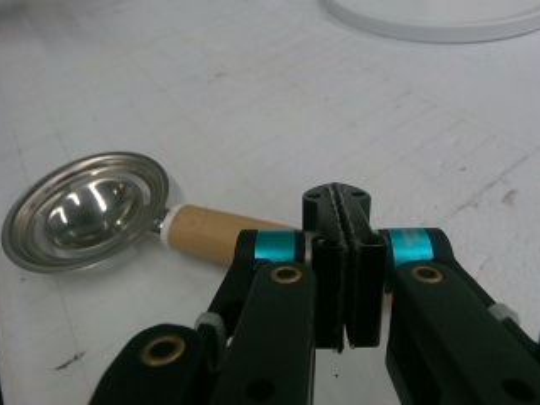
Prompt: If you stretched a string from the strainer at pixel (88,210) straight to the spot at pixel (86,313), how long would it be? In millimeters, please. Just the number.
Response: 51

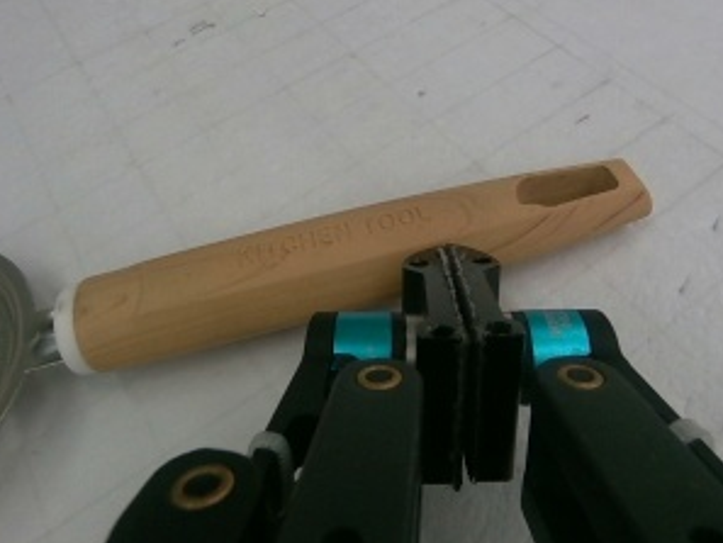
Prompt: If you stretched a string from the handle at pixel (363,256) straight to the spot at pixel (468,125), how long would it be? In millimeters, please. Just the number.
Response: 64

